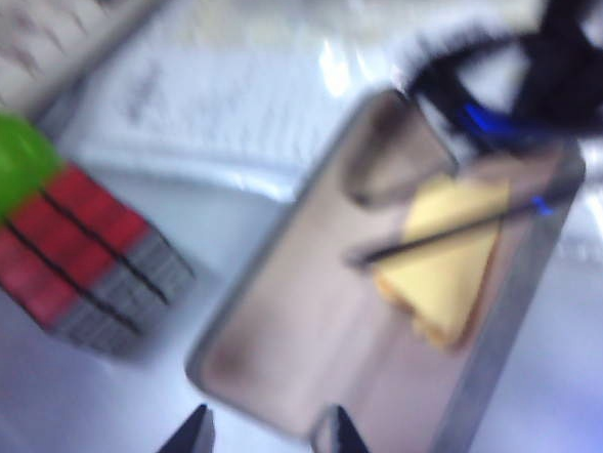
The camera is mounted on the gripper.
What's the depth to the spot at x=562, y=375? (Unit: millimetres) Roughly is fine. 205
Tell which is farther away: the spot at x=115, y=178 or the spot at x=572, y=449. spot at x=115, y=178
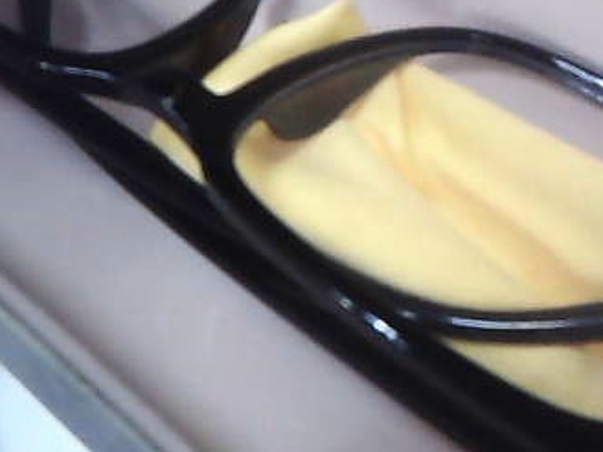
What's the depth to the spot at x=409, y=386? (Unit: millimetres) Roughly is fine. 94
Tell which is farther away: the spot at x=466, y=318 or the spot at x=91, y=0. spot at x=91, y=0
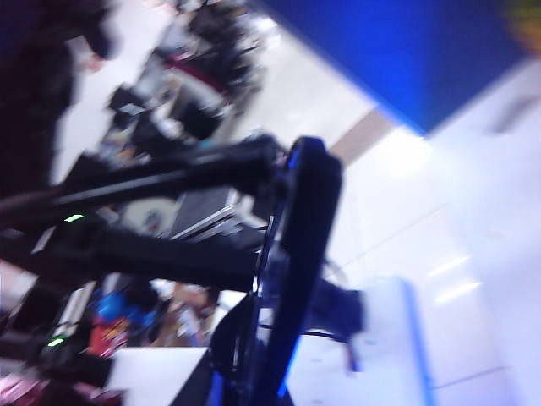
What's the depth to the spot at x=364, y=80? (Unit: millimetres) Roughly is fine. 483
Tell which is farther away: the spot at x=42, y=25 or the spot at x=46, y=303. spot at x=46, y=303
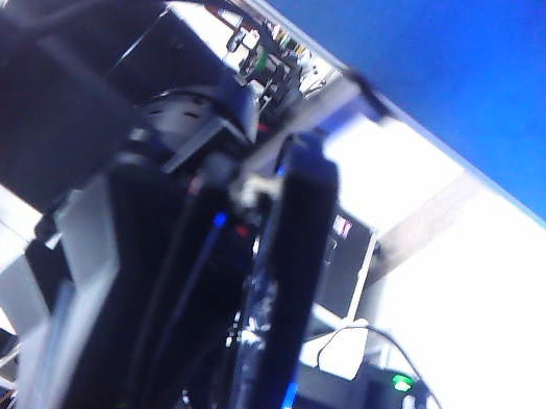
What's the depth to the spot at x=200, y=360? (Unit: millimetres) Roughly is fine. 122
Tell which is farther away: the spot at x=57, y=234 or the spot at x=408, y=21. spot at x=408, y=21
